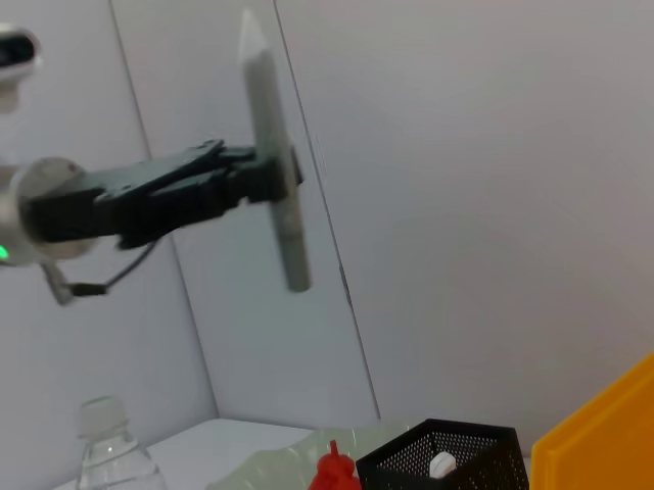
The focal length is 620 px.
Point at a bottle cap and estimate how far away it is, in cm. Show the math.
Pixel: (100, 415)
Endpoints: (94, 399), (105, 432)
Apparent span = sqrt((105 - 94)**2 + (432 - 399)**2) = 35 px
Real span ~ 2.3 cm
Distance from the camera = focal length * real span / apparent span = 620 * 2.3 / 35 = 40.7 cm
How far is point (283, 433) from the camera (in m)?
0.840
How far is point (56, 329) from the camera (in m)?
0.882
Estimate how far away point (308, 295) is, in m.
0.777
